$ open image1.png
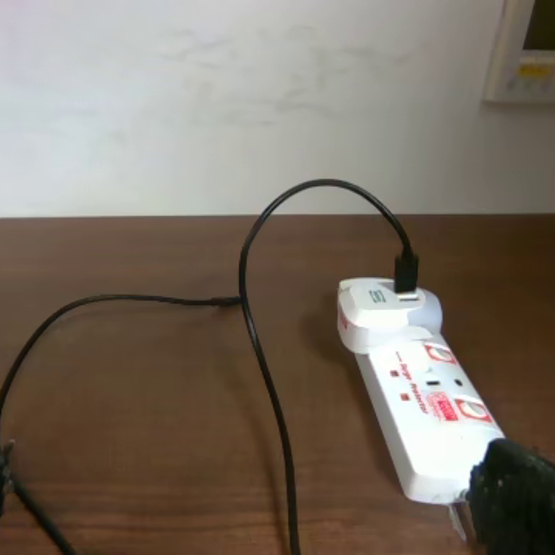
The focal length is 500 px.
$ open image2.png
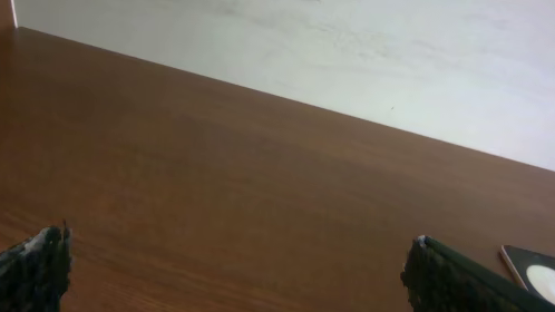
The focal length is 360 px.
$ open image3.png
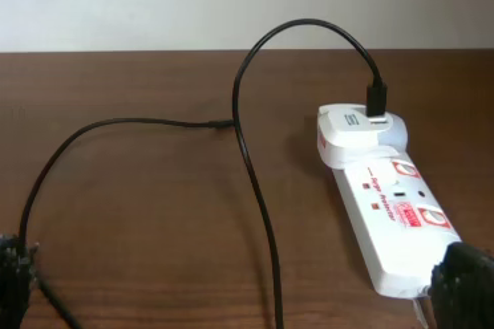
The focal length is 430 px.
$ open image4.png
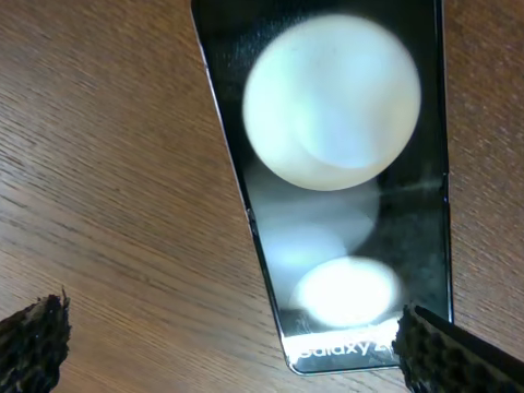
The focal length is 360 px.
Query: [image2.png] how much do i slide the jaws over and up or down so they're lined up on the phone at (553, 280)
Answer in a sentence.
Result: Along its own axes, the gripper should go toward the phone at (553, 280) by 307 mm right and 222 mm down.
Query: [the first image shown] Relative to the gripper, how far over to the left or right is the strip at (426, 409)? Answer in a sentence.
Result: For the fingers to line up with the strip at (426, 409), the hand should shift 109 mm right.
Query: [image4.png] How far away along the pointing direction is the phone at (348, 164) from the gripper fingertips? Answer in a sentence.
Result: The along-axis distance from the fingertips to the phone at (348, 164) works out to 46 mm.
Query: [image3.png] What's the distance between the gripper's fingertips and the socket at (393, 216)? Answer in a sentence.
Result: The gap from the gripper tips to the socket at (393, 216) is around 238 mm.
